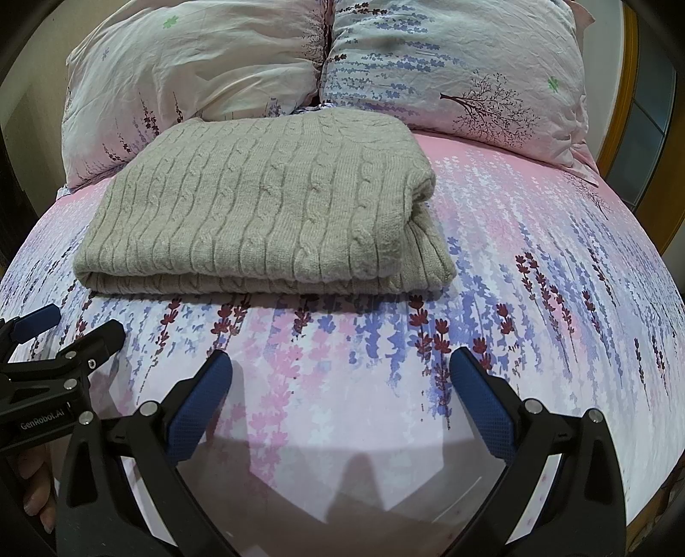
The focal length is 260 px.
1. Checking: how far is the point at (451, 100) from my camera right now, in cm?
That's 24.1 cm.
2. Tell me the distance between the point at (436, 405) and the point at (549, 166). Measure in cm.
Somewhere around 39.9 cm.
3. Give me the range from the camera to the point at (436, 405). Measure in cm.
10.0 cm from the camera.
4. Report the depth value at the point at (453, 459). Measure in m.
0.084 m from the camera.
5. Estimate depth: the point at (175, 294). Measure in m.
Around 0.137 m.
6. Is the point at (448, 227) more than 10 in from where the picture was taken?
no
